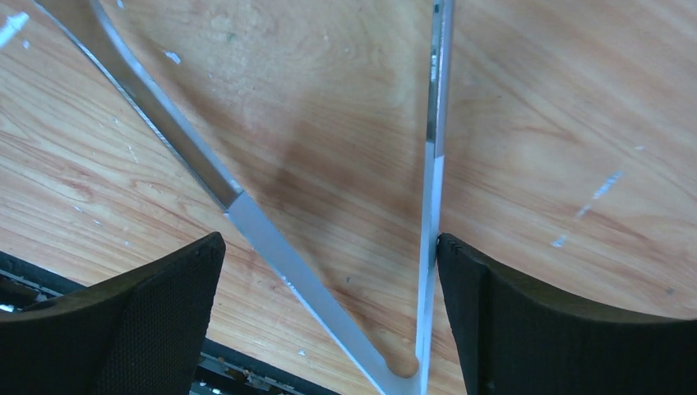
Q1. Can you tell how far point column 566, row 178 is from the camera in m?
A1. 0.153

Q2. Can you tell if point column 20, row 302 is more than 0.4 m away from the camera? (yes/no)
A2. no

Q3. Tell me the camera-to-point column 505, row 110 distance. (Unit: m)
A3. 0.143

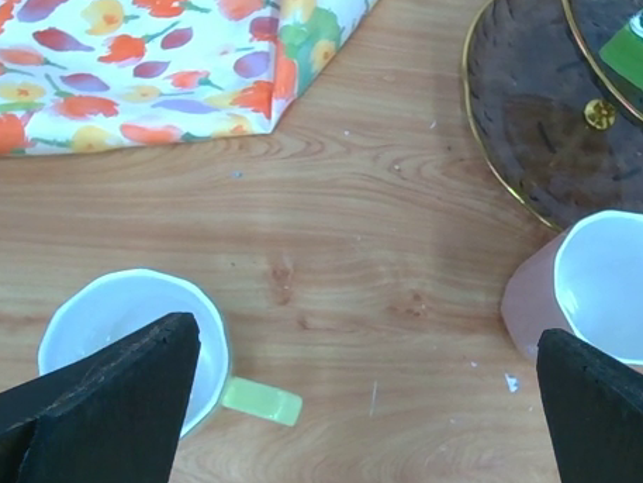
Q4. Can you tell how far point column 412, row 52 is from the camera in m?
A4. 0.458

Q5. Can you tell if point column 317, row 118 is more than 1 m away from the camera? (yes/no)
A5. no

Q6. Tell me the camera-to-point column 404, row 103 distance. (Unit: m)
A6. 0.446

